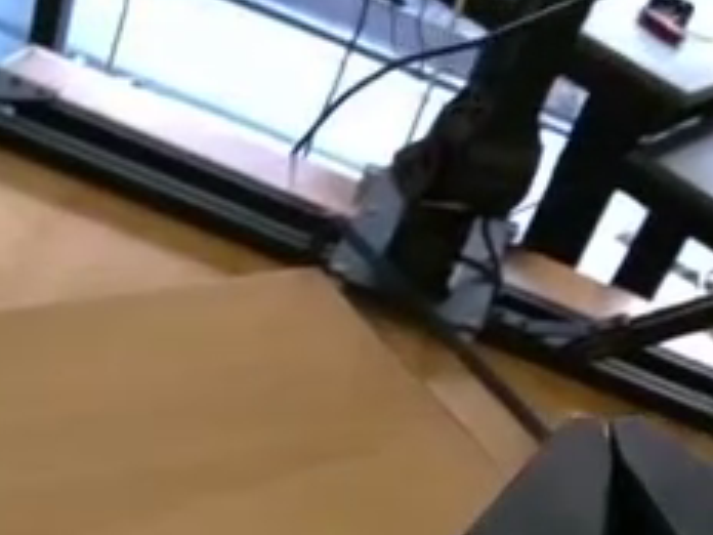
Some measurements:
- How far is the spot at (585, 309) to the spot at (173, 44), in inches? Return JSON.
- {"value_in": 95.9}
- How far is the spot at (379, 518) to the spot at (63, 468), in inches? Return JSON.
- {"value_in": 6.1}
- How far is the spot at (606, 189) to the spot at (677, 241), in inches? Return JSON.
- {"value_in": 3.8}
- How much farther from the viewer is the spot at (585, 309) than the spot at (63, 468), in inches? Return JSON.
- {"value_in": 14.2}
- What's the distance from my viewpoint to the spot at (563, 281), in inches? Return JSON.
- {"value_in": 34.5}
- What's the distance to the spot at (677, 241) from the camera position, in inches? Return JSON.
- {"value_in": 41.0}
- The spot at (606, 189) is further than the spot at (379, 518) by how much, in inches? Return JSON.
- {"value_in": 21.5}
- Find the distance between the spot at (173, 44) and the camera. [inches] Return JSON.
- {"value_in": 120.4}
